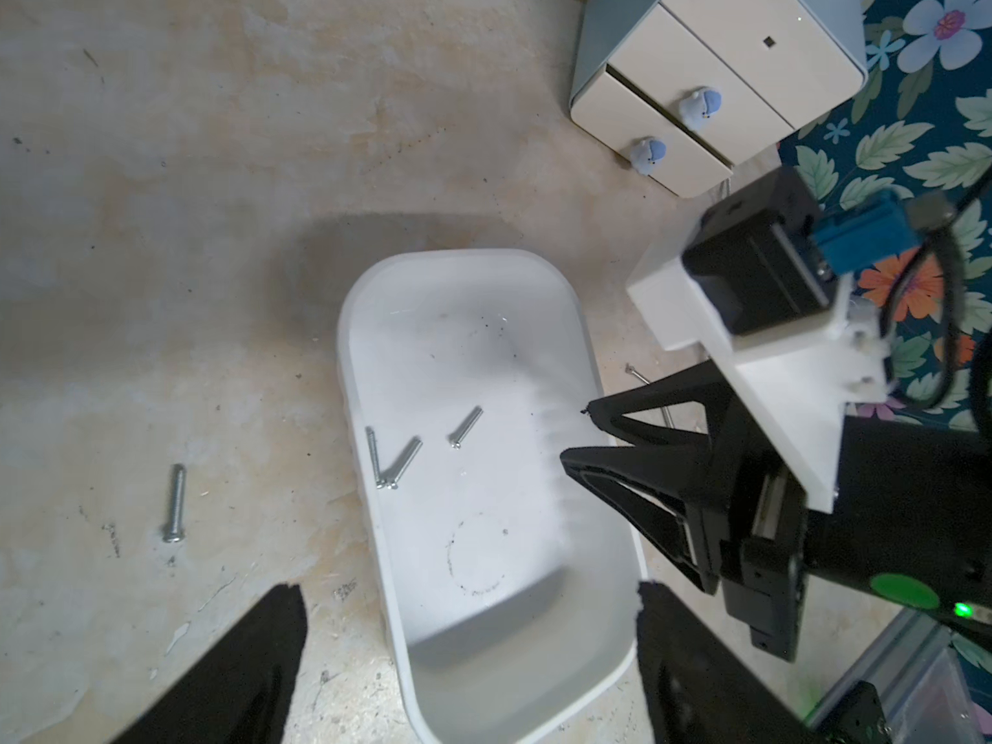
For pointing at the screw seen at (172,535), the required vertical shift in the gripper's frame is down.
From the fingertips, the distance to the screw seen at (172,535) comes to 19.7 cm.
